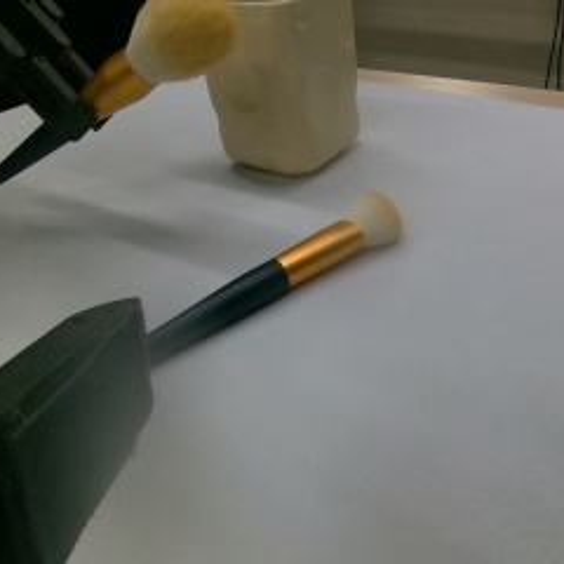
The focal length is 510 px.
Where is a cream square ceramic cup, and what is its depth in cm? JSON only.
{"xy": [283, 83], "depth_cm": 30.1}
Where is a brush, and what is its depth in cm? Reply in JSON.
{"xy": [370, 229], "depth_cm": 26.2}
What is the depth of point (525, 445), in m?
0.172
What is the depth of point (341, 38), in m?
0.319
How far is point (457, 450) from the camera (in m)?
0.173
